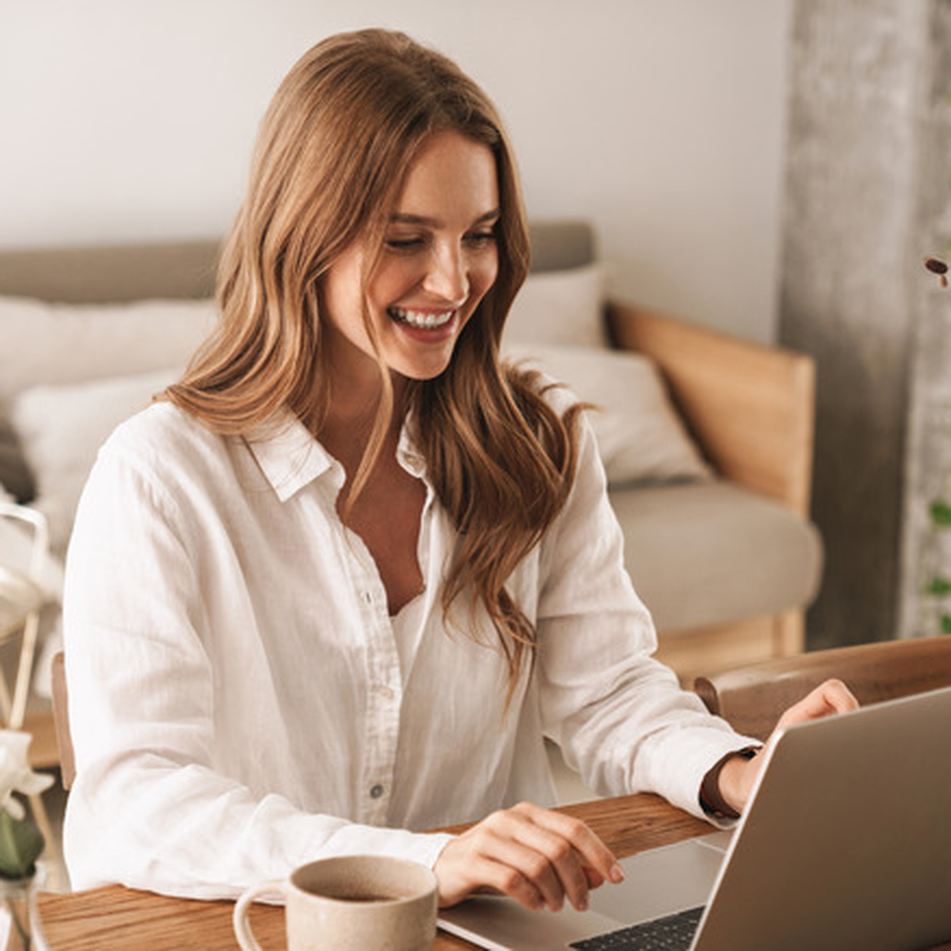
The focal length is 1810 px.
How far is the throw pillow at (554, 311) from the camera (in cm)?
382.4
